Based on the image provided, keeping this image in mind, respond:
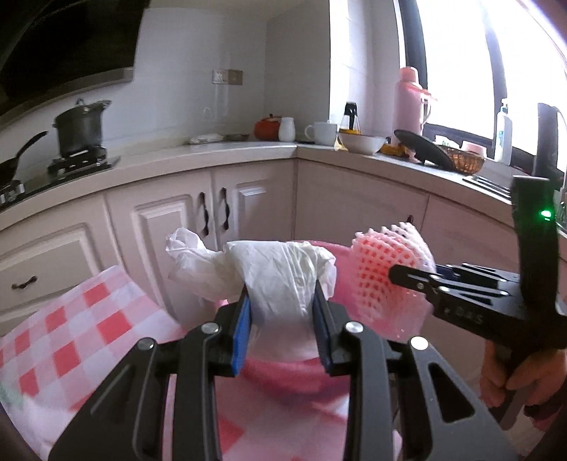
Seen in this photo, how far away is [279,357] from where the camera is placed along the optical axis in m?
0.103

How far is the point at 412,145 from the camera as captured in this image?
566mm

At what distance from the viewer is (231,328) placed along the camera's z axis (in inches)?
3.08

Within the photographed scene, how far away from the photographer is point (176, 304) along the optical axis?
628mm

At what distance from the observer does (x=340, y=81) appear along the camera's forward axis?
76.1cm

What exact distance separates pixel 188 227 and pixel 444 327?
72.6 centimetres

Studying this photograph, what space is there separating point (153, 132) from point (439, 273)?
1.137m

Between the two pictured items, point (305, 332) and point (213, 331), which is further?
point (305, 332)

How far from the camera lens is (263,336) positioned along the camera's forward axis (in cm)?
10.0

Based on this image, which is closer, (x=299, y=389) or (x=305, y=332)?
(x=305, y=332)

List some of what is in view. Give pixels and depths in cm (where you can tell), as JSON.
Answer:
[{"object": "pink-and-white checked cloth", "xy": [71, 329]}, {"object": "pot", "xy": [82, 124]}, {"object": "foam net", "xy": [383, 269]}, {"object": "crumpled white tissue wad", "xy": [269, 273], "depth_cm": 11.1}, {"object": "pink thermos", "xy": [411, 103], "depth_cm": 61.9}]

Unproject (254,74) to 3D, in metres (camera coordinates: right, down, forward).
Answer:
(-0.160, -0.909, 1.003)

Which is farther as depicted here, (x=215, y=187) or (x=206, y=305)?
(x=206, y=305)

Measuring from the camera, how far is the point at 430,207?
1.324 feet

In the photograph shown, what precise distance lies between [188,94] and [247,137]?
1.288ft

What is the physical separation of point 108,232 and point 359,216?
0.667m

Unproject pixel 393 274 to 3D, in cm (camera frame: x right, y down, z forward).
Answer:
(9.9, 3.7, 17.6)

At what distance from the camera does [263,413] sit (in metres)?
0.173
